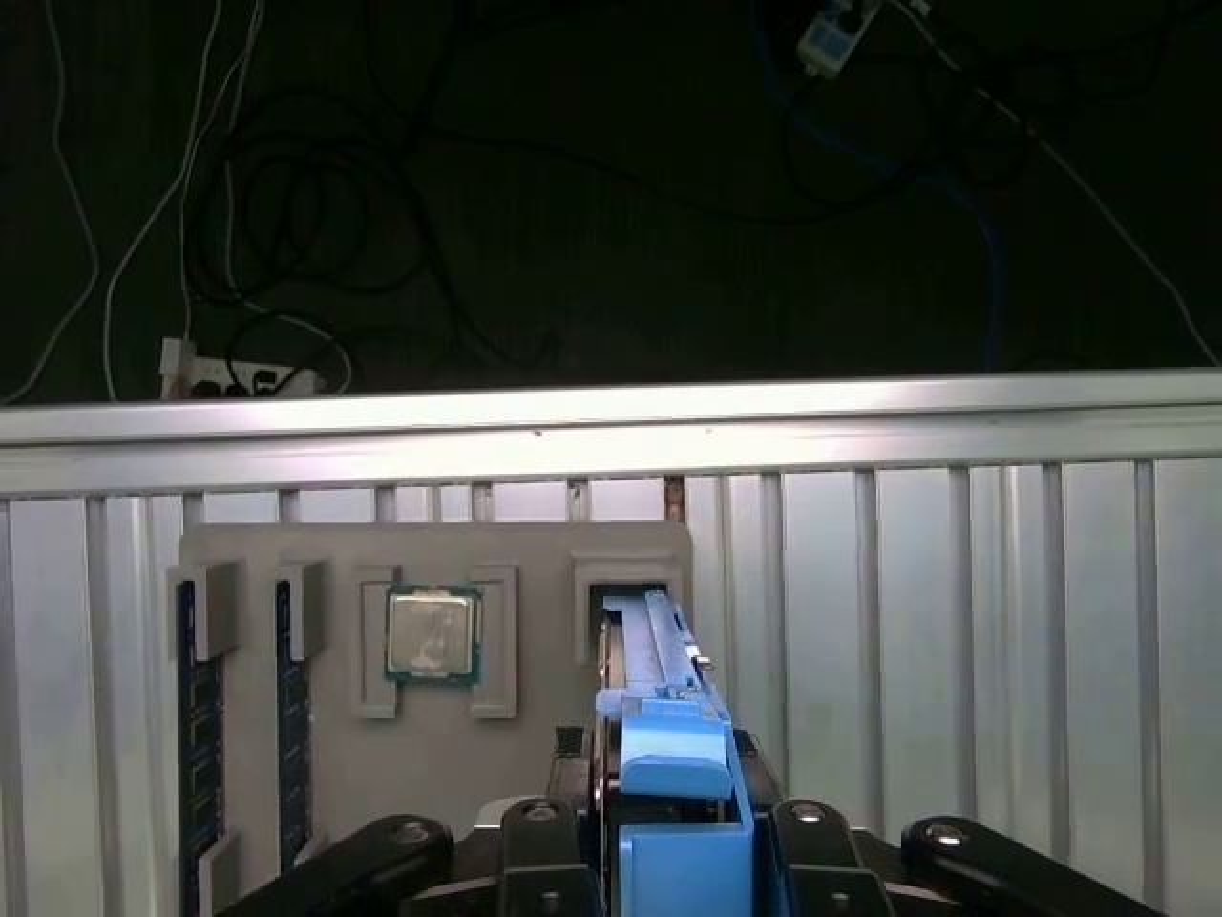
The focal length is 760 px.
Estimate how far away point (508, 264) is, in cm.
112.8
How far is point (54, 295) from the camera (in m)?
1.135
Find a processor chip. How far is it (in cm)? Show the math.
Location: (434, 637)
Edge pixels: (431, 678), (434, 588)
Apparent size = sqrt((434 - 431)**2 + (678 - 588)**2) = 90 px
Physical size ~ 3.5 cm
Depth = focal length * physical size / apparent size = 760 * 3.5 / 90 = 29.6 cm
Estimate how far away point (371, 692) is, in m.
0.296
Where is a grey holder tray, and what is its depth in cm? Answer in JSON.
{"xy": [443, 761], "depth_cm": 30.6}
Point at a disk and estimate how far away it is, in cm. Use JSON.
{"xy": [648, 652], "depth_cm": 19.5}
